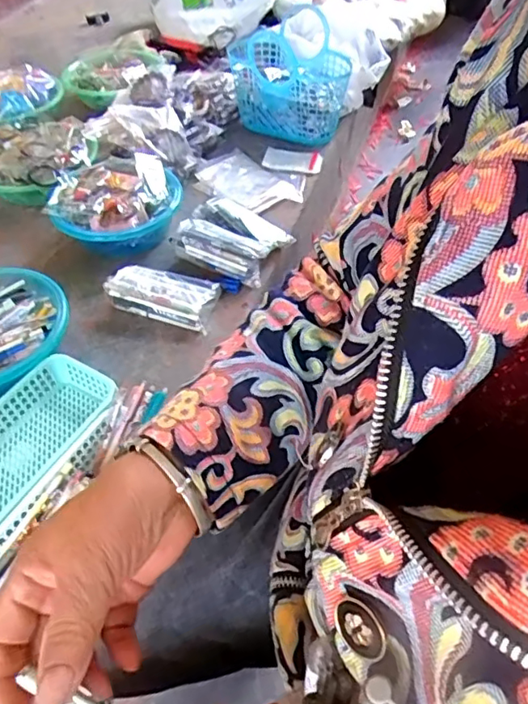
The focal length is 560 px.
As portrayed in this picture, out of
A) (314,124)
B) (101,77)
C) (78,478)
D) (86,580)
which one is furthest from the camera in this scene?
(101,77)

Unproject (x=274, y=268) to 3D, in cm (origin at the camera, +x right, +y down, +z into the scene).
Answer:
(2.0, -15.3, 101.4)

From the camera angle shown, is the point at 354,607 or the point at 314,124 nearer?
the point at 354,607

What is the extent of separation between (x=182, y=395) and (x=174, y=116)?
0.986 meters

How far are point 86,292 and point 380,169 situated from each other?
921mm

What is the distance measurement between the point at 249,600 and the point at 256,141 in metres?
1.047

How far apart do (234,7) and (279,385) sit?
155.8 centimetres

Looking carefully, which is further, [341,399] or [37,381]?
[37,381]

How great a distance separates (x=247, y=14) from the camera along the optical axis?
5.001 ft

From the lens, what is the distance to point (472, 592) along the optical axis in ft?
0.444

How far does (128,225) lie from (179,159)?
0.810ft

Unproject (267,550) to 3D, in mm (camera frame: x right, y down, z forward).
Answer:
(3, 146, 418)

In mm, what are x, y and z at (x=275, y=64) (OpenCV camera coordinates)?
(25, -635, 1206)

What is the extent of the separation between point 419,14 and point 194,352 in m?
1.358

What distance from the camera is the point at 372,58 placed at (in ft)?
4.229

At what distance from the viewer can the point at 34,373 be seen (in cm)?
78.9

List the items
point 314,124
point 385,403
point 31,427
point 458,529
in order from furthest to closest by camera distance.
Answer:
point 314,124 > point 31,427 > point 385,403 > point 458,529

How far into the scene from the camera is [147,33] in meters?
1.506

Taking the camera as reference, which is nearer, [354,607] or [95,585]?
[354,607]

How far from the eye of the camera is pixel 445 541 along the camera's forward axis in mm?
149

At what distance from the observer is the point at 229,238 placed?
3.079ft

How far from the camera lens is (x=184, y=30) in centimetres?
154.3

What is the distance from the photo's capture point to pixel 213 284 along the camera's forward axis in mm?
922
